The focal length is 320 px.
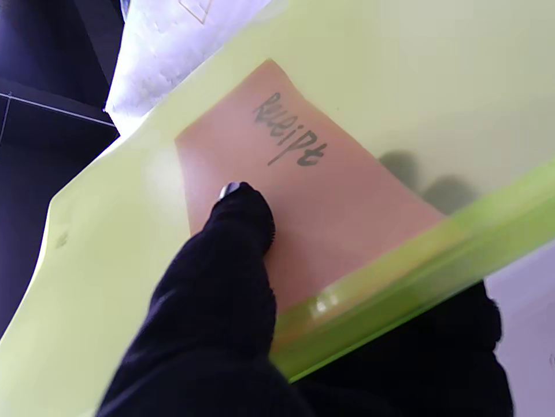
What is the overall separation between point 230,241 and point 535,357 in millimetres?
652

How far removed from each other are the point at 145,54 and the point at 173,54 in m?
0.12

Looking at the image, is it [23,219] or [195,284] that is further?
[23,219]

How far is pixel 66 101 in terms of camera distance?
310.3 cm

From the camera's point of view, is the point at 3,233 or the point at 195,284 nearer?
the point at 195,284

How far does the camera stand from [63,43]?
150.08 inches

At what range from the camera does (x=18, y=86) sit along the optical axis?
281.3 cm

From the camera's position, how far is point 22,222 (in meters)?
2.46

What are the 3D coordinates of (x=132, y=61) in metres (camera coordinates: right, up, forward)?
(-0.472, 0.480, 1.087)

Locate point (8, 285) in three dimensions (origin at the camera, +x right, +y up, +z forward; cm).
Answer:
(-172.4, -49.5, 212.5)

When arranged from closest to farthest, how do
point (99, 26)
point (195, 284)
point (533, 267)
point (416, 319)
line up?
point (195, 284) → point (416, 319) → point (533, 267) → point (99, 26)

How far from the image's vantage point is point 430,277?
88 millimetres

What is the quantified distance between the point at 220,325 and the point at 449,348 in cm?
6.7

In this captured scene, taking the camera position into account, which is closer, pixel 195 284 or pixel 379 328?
pixel 195 284

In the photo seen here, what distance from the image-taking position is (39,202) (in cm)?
264.6

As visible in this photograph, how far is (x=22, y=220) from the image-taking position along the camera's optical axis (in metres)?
2.46

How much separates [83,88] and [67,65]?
1.001 ft

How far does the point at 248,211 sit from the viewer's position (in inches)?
4.01

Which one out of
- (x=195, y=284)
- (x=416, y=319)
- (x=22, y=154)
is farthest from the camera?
(x=22, y=154)

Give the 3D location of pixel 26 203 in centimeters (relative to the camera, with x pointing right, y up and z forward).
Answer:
(-193.8, 3.5, 257.9)

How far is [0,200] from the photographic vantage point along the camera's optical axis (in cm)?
246.0

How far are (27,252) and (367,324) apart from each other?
2887 millimetres
